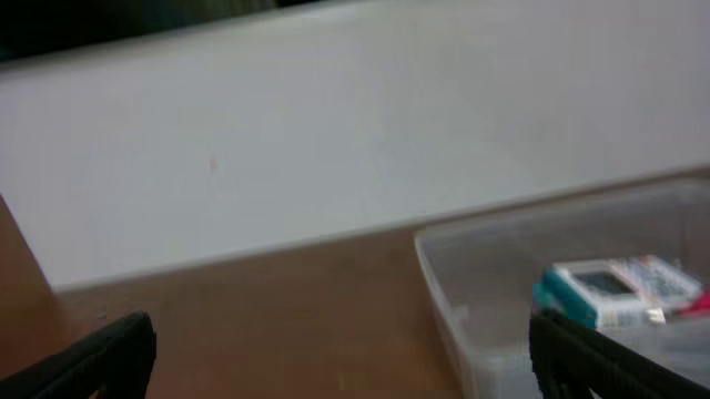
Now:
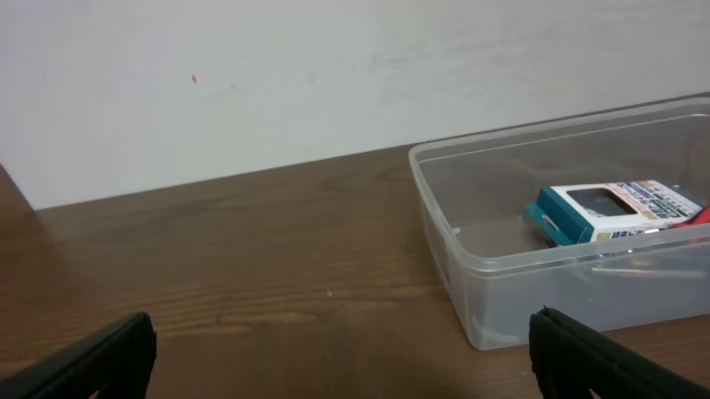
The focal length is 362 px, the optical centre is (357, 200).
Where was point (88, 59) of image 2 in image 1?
[119, 150]
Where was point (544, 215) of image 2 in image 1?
[549, 296]
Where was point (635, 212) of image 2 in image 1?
[638, 293]
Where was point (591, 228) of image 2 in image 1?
[596, 312]
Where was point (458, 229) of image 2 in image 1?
[465, 314]
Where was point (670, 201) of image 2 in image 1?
[671, 277]
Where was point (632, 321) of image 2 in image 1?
out of view
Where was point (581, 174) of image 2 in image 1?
[583, 252]
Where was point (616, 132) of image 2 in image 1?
[610, 213]
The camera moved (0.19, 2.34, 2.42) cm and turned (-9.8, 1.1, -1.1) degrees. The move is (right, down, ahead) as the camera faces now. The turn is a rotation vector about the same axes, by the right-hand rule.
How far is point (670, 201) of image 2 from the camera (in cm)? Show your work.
In image 1: (671, 277)
Lens distortion: small
Corrected for the turn = (671, 277) rotated by (9.8, -1.1, 1.1) degrees = (651, 219)
Disparity in x = 651 - 670 = -19 px
Pixels from centre = 651 - 357 = 294 px
Depth = (focal length × move right - pixels from centre × move ahead) / disparity = (362 × 0.19 - 294 × 2.42) / (-19) = (68.78 - 711.48) / (-19) = -642.7 / (-19) = 33.8 cm
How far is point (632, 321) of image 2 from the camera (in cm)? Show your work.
In image 1: out of view, so can't triangulate
Depth by eye ≈ 26.4 cm
